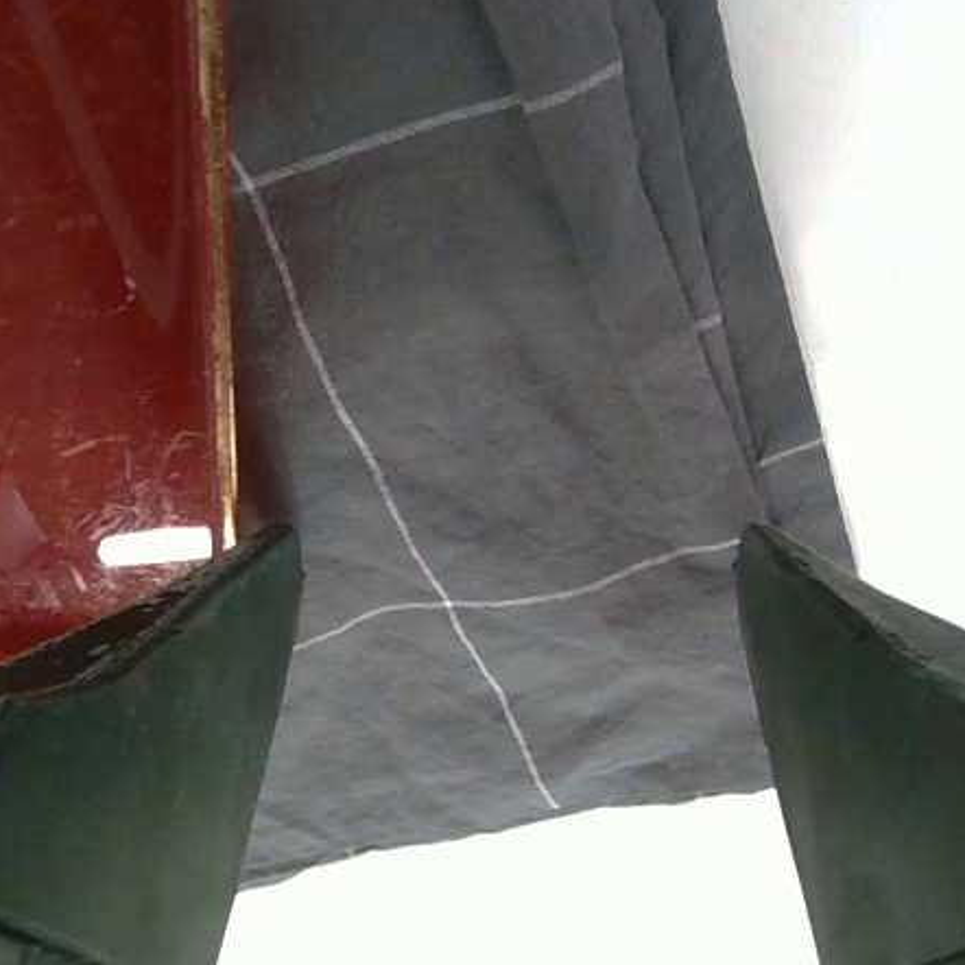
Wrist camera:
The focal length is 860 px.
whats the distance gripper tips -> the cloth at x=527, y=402 The fingertips are 2.4 cm from the cloth at x=527, y=402.
